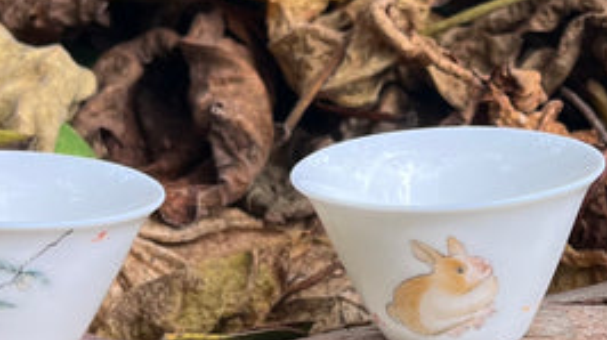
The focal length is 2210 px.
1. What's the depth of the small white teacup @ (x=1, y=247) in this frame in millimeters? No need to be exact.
Depth: 433 mm.
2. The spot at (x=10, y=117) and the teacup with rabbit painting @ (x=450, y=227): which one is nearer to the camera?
That's the teacup with rabbit painting @ (x=450, y=227).
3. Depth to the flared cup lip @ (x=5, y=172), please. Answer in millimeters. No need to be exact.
473 mm from the camera.
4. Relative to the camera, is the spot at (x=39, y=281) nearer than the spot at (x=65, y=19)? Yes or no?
yes
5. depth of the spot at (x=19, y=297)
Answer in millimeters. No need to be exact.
I'd say 438 mm.
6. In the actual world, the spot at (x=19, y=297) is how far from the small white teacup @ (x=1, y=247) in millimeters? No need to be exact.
Roughly 12 mm.
